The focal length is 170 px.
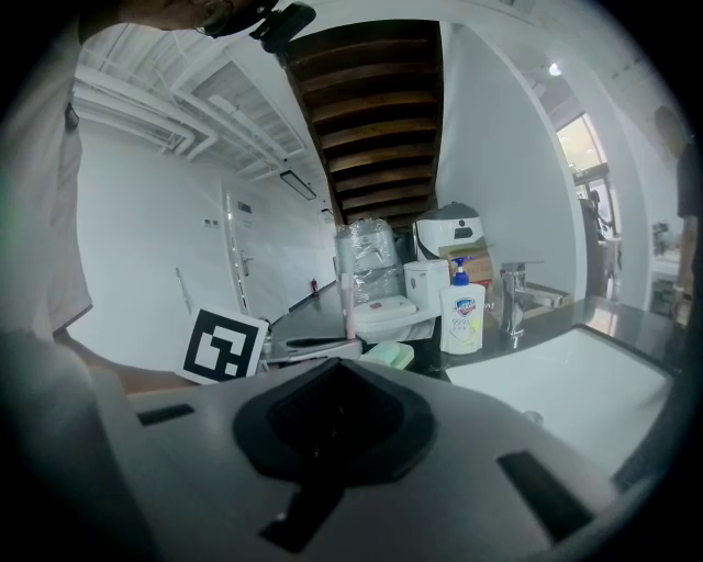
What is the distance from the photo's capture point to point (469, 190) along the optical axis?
3.872 feet

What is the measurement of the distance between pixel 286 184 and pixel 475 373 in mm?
3707

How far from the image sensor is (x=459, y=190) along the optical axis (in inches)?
52.60

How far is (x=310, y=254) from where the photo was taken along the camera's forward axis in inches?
149.96

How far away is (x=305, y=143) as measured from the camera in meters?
1.670

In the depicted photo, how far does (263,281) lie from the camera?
2219 millimetres

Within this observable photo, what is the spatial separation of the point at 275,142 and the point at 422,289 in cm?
218.8

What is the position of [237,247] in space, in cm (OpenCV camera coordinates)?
(-137.1, -40.5, 183.0)

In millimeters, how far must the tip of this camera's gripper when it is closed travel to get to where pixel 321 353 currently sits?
72

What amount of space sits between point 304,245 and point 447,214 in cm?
304.7

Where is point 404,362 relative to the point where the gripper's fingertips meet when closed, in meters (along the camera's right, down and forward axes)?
(0.121, 0.114, 0.199)

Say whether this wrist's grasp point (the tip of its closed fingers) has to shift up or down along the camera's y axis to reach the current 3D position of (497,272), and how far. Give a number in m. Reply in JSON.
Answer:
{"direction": "up", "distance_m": 0.103}

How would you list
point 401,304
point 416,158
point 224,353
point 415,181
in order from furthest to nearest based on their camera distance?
point 415,181, point 416,158, point 401,304, point 224,353

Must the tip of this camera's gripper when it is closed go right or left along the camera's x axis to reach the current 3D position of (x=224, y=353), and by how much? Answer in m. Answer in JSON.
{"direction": "left", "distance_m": 0.091}

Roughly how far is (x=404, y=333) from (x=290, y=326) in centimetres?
166.0

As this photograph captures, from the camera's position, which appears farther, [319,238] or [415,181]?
[319,238]

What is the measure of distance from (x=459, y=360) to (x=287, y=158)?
2.955 meters

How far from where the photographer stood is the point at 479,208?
1.111m

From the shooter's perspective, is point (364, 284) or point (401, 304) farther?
point (364, 284)

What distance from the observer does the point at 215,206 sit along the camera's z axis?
1.535 meters

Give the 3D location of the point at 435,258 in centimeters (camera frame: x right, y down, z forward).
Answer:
(66.4, -16.3, 117.0)

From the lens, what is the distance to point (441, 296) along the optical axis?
0.309m

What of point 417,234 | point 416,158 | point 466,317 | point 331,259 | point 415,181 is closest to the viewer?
point 466,317

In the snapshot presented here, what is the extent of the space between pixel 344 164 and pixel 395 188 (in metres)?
0.747

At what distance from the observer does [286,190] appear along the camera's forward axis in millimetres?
3084

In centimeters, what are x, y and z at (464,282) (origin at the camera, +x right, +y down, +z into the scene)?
(21.9, 0.5, 27.7)

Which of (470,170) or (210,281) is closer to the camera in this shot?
(470,170)
